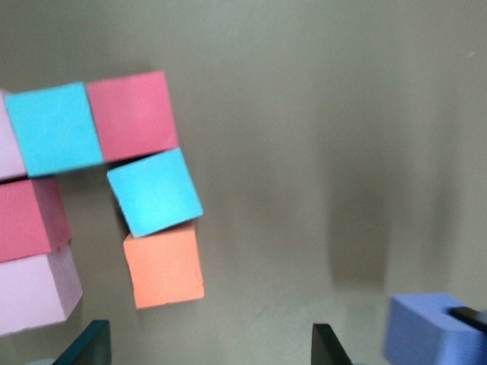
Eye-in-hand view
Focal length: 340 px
Operator: Which direction, left or right, in the camera's frame, would you tell someone to slide the pink block @ (131, 106) so it sits level with the gripper side to side?
Robot: Right
Operator: An instruction says 'move ___ from the pink block @ (131, 106) to reach the pink cube @ (33, 292)' in the camera's view. Which word would make it wrong, right or left?
Robot: Right
Operator: Two claims: the orange block @ (163, 260) is to the left of the pink cube @ (33, 292), or the orange block @ (163, 260) is to the right of the pink cube @ (33, 292), from the camera's view. Which direction appears in the false claim: right or left?
Robot: Left
Operator: To move the view from the light blue block @ (50, 118) over to the orange block @ (163, 260), should the camera pan right or left?
Robot: Right
